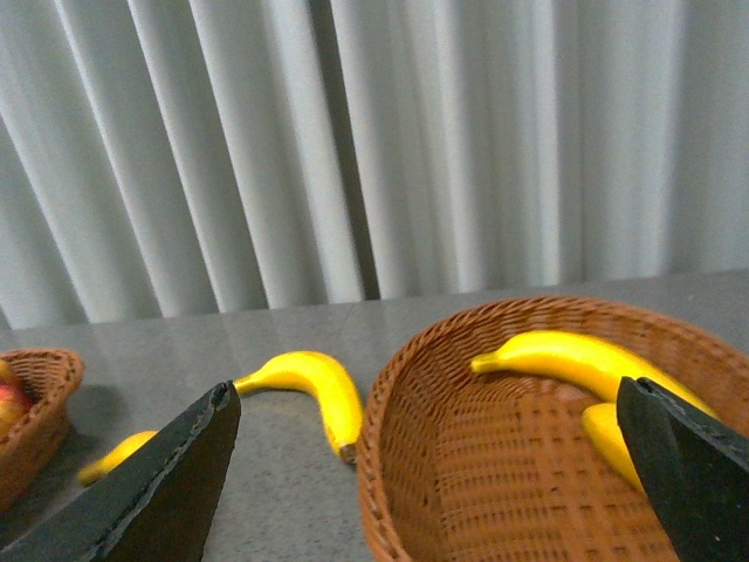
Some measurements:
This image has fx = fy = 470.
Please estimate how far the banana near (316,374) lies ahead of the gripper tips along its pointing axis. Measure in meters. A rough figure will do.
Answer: 0.25
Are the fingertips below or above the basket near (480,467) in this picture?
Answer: above
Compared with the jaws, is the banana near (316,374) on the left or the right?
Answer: left
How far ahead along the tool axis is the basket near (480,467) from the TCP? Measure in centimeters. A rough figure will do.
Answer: 14
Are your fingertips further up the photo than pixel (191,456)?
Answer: yes
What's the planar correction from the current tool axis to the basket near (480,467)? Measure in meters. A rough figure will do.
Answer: 0.06 right / 0.20 down
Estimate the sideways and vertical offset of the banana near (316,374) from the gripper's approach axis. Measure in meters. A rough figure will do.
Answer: 0.06 left / 0.21 down
